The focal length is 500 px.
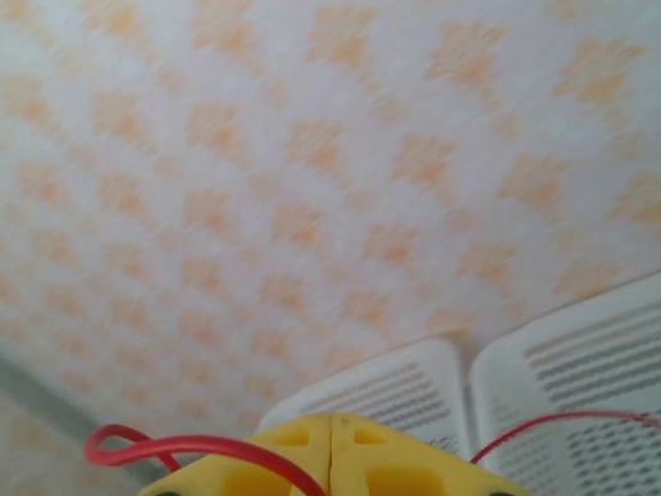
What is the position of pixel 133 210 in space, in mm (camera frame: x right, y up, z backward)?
(-208, 39, -529)

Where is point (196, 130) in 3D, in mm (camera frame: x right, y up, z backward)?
(-121, 107, -453)

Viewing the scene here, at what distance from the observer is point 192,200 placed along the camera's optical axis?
505mm

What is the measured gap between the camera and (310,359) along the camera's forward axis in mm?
623

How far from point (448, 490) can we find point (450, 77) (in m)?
0.363

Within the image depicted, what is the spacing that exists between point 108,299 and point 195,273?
146mm

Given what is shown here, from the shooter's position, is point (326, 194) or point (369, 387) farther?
point (369, 387)

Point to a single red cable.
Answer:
(206, 445)

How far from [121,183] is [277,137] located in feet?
0.597

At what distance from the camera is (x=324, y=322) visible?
576 millimetres

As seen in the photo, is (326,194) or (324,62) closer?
(324,62)

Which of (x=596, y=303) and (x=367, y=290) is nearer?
(x=596, y=303)

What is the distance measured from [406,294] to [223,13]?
0.314 meters

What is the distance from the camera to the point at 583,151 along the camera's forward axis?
0.396 meters

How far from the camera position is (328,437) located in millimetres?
80

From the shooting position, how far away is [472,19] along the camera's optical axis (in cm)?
35.3

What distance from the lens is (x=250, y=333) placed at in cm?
61.6

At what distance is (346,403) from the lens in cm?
58.5
